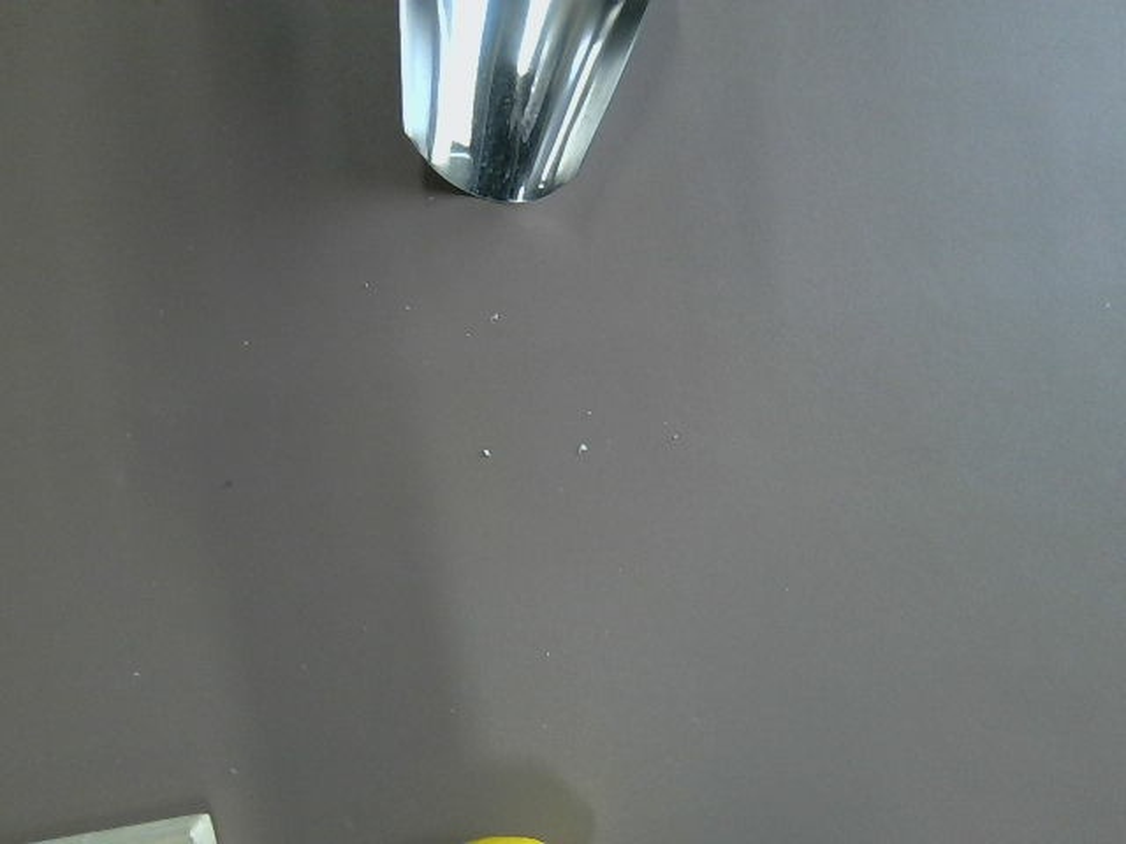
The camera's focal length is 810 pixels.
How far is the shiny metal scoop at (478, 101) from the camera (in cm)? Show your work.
Real size ≈ 7.6 cm
Edges: (403, 101), (607, 101)
Size in the image = 607 - 403 = 204 px
Distance = focal length * real size / size in the image = 810 * 7.6 / 204 = 30.2 cm
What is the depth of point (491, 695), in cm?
33.9
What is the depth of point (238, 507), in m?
0.334
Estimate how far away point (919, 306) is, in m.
0.331
